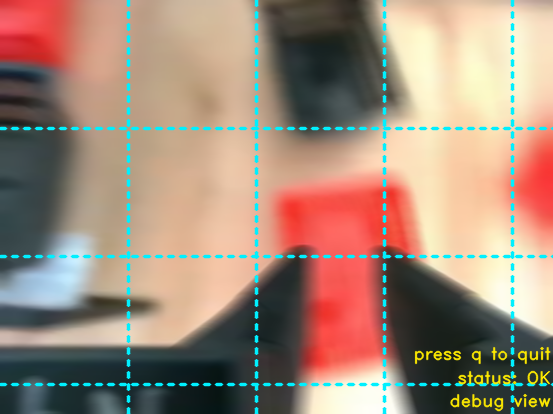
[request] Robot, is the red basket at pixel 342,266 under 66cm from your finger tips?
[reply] Yes.
